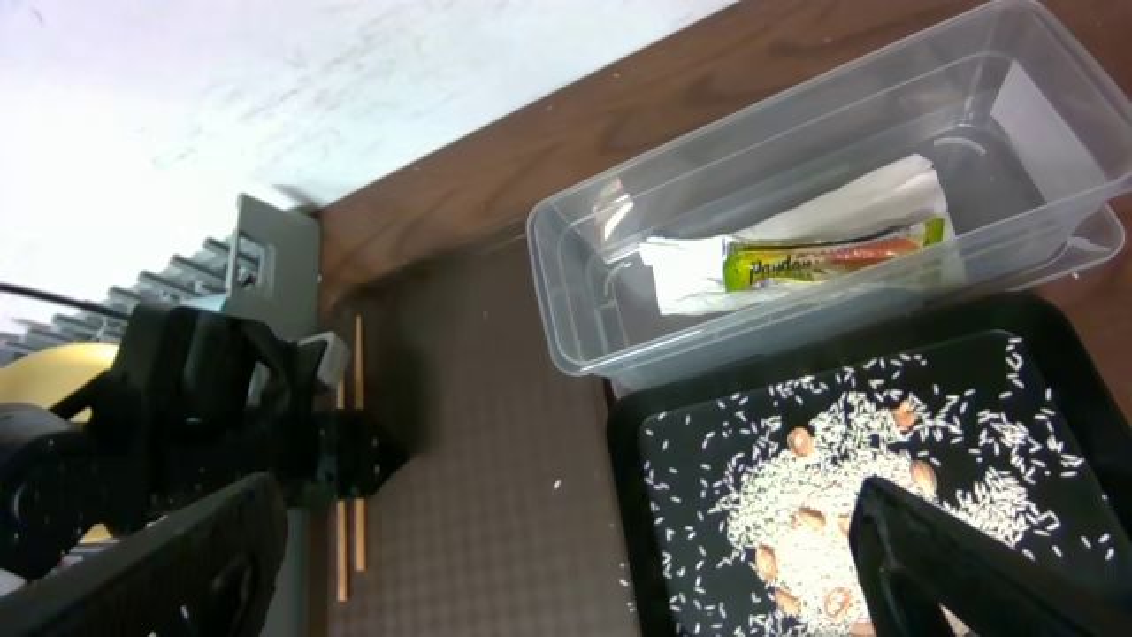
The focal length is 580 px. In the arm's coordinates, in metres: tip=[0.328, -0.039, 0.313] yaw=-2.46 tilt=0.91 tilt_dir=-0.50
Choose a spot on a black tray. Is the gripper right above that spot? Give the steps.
Black tray: pixel (1019, 315)
Where the gripper would land: (782, 546)
Error right in the picture: about 0.150 m
Error up in the picture: about 0.127 m
Picture right, in the arm's axes = (cos(yaw), sin(yaw)) = (cos(-2.46), sin(-2.46)) = (-0.777, -0.630)
Picture up, in the arm's axes = (-sin(yaw), cos(yaw)) = (0.630, -0.777)
Move = error right * picture right + error up * picture up = 0.150 * (-0.777, -0.630) + 0.127 * (0.630, -0.777) = (-0.037, -0.193) m
Target = tip + move = (0.328, -0.039) + (-0.037, -0.193) = (0.291, -0.232) m
Length of the move = sqrt((-0.037)^2 + (-0.193)^2) = 0.197 m
Lined up (within 0.02 m)? 0.197 >= 0.02, so no
